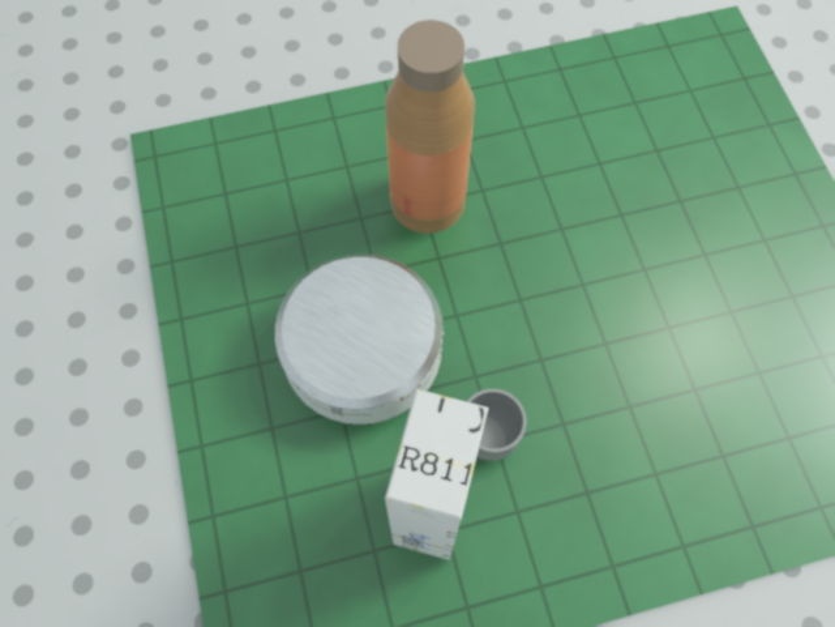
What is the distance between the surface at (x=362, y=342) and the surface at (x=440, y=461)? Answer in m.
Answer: Approximately 0.12 metres.
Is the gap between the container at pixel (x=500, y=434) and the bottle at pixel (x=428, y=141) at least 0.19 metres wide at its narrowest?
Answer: Nope.
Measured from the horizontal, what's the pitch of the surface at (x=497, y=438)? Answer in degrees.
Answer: Approximately 0°.
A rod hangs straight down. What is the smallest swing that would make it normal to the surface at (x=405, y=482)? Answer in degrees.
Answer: Approximately 0°.
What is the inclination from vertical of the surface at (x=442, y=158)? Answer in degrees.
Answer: Approximately 0°.
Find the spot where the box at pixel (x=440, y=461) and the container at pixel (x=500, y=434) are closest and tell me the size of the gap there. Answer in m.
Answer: Approximately 0.01 metres.
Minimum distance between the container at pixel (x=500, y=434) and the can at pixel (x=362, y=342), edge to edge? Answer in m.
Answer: Approximately 0.02 metres.
